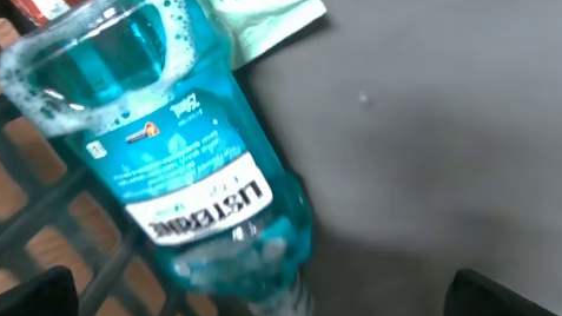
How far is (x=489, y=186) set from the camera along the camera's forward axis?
0.194 metres

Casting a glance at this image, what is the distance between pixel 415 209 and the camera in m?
0.199

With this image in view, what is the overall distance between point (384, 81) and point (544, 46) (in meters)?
0.067

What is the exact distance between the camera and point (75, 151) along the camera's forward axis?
144mm

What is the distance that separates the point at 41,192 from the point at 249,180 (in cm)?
8.0

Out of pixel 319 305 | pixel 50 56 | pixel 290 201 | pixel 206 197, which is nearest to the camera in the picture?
pixel 50 56

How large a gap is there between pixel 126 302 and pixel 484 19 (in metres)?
0.191

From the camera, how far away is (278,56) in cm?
16.7

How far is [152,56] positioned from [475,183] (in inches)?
6.33

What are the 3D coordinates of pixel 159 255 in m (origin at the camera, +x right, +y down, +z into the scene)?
(-0.055, 0.044, 0.171)

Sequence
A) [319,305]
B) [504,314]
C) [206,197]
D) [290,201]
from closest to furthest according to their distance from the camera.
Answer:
[504,314], [206,197], [290,201], [319,305]

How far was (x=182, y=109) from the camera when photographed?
0.443 ft

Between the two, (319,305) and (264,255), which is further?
(319,305)

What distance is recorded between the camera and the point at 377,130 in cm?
18.2

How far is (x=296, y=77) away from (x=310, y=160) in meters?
0.041

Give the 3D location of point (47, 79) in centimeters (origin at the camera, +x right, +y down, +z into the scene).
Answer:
(-8.1, -2.7, 12.7)

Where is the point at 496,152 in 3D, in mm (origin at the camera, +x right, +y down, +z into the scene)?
(102, -3, 187)

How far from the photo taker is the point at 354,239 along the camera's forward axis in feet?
0.673

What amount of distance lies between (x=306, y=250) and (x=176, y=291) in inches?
2.67

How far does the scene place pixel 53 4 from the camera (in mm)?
130

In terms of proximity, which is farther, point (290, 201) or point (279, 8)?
point (290, 201)

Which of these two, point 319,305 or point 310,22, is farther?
point 319,305

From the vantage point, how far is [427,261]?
211 millimetres
